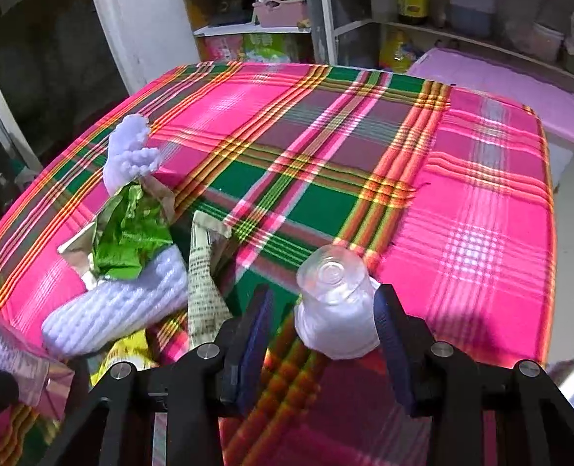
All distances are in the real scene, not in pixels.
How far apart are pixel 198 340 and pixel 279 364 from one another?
0.04 m

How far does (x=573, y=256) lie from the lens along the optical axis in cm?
57.7

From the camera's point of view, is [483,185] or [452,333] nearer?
[452,333]

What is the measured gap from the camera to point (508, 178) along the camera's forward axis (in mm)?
173

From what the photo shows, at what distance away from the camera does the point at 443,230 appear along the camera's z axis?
0.527 ft

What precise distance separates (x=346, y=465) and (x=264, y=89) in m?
0.35

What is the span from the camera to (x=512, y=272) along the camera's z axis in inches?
5.21

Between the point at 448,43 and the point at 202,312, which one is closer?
the point at 202,312

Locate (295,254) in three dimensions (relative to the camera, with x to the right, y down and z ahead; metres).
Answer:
(0.005, 0.012, 0.174)

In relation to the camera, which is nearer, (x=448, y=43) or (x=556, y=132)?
(x=556, y=132)

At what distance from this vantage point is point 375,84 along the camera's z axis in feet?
0.94

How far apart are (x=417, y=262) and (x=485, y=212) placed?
0.06 m

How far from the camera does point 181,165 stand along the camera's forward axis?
0.26 meters

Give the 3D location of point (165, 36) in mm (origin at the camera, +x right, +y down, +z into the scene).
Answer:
(-573, -858, 1062)

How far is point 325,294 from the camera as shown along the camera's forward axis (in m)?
0.11

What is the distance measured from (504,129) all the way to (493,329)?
192 mm

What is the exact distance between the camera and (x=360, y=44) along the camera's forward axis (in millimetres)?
968

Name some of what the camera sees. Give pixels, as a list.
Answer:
- pink storage box (510, 96)
- clear plastic cup (336, 306)
